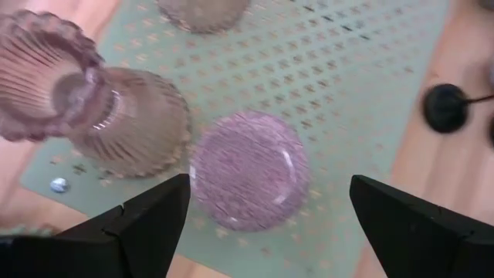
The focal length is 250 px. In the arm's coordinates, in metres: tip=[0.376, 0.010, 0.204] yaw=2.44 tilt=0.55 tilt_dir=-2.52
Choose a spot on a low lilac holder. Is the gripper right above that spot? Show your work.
Low lilac holder: at (248, 170)
Going straight down, the gripper lands at: (265, 185)
Offset right in the picture ≈ -0.008 m
Offset up in the picture ≈ 0.008 m
Picture right, in the arm's axes = (cos(yaw), sin(yaw)) = (cos(2.44), sin(2.44)) = (-0.764, 0.645)
Picture up, in the arm's axes = (-sin(yaw), cos(yaw)) = (-0.645, -0.764)
Move = offset right × picture right + offset up × picture up = -0.008 × (-0.764, 0.645) + 0.008 × (-0.645, -0.764) = (0.001, -0.011) m
Target = tip + move = (0.376, 0.010) + (0.001, -0.011) = (0.377, -0.001) m
Distance to move = √(0.001² + (-0.011)²) = 0.011 m
Lined up (within 0.02 m)? 0.011 < 0.02, so yes
